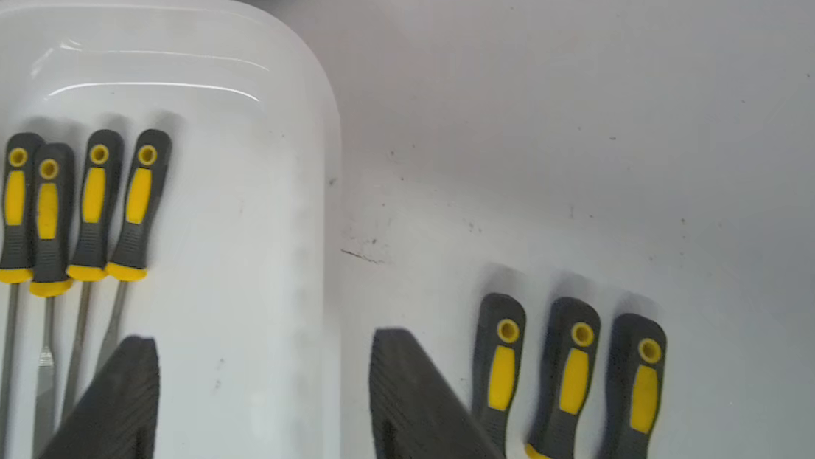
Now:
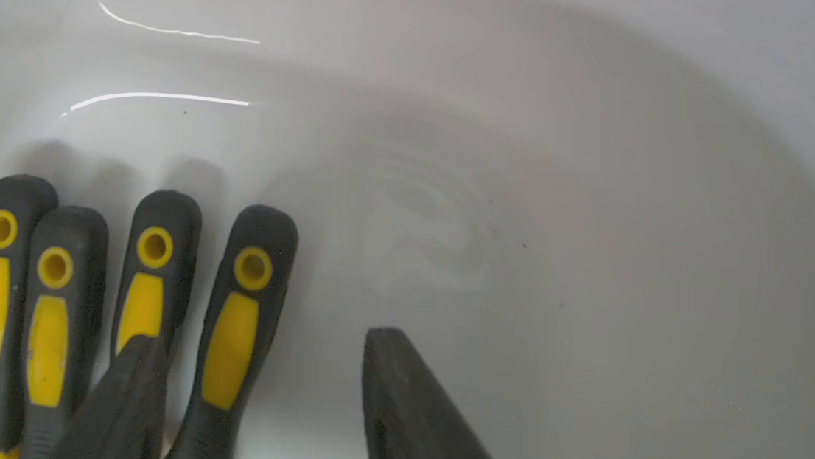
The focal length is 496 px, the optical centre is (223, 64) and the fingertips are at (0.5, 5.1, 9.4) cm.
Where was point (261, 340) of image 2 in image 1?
[155, 188]
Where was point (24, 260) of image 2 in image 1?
[31, 170]
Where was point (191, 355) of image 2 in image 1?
[120, 204]
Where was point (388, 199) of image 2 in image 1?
[215, 118]
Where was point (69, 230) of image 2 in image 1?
[55, 150]
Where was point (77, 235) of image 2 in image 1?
[59, 152]
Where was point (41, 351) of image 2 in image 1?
[44, 211]
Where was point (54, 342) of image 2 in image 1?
[50, 205]
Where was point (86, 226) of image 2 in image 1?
[63, 148]
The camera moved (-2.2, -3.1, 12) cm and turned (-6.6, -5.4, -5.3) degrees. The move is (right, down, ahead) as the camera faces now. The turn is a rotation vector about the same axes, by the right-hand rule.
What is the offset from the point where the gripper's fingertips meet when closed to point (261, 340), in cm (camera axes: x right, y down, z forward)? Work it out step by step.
Match in image 1: (155, 188)
Lens distortion: small
Corrected for the turn = (155, 188) rotated by (6.6, 5.4, 5.3) degrees = (195, 124)
Parallax in y = 124 - 340 = -216 px
Pixels from centre = 124 - 64 = 60 px
Depth = (focal length * move down - pixels from centre * move ahead) / parallax = (496 * (-3.1) - 60 * 12) / (-216) = (-1537.6 - 720) / (-216) = -2257.6 / (-216) = 10.5 cm
Right of the camera ≈ 0.8 cm
Down from the camera ≈ 5.4 cm
From the fingertips = (right, down, depth) - fingertips = (0.8, 5.4, 10.5) - (0.5, 5.1, 9.4) = (0.3, 0.3, 1.1) cm
Between the fingers? maybe
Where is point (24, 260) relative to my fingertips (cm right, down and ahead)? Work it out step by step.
Match in image 1: (31, 170)
Lens distortion: small
Corrected for the turn = (31, 170) rotated by (6.6, 5.4, 5.3) degrees = (80, 94)
Parallax in y = 94 - 260 = -166 px
Pixels from centre = 94 - 64 = 30 px
Depth = (focal length * move down - pixels from centre * move ahead) / parallax = (496 * (-3.1) - 30 * 12) / (-166) = (-1537.6 - 360) / (-166) = -1897.6 / (-166) = 11.4 cm
Right of the camera ≈ -4.6 cm
Down from the camera ≈ 4.2 cm
From the fingertips = (right, down, depth) - fingertips = (-4.6, 4.2, 11.4) - (0.5, 5.1, 9.4) = (-5.1, -0.9, 2.0) cm
Between the fingers? no
